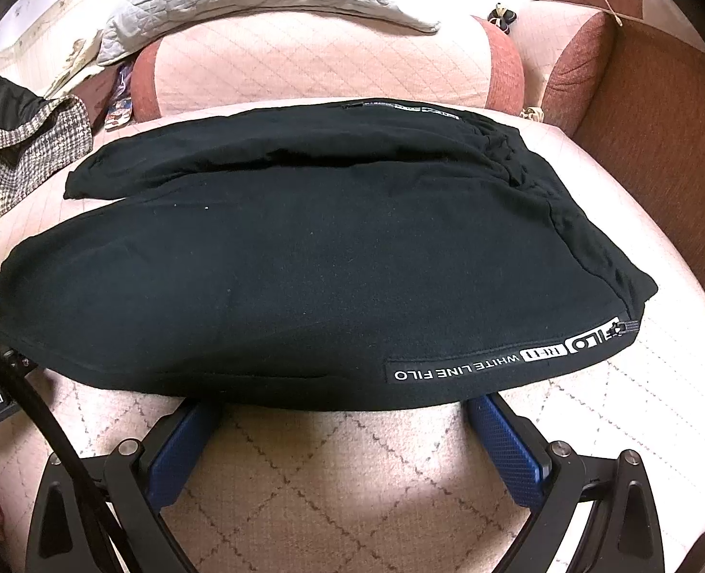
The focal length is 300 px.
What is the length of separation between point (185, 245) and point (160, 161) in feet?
0.410

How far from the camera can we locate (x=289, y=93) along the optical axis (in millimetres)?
420

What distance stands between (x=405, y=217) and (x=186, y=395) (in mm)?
142

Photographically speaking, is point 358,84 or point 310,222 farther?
point 358,84

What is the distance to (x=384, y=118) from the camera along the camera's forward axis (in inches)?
10.32

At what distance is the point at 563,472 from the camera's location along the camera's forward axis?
0.051 m

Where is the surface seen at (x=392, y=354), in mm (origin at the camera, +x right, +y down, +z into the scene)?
(15, 26, 109)

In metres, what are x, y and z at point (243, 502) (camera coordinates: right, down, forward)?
(-0.036, 0.072, 0.074)

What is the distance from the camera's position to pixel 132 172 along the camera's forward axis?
0.202 meters

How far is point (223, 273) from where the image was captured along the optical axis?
0.443 ft

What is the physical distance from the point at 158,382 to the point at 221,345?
0.032 meters

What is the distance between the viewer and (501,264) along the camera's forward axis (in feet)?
0.465

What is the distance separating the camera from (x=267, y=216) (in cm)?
16.5

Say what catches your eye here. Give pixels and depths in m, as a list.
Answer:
- white-lettered label (494, 362): 0.106 m

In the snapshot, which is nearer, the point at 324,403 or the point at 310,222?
the point at 324,403

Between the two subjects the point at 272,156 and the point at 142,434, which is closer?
the point at 142,434

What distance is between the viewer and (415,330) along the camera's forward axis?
0.382 feet

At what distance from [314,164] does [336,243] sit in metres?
0.089
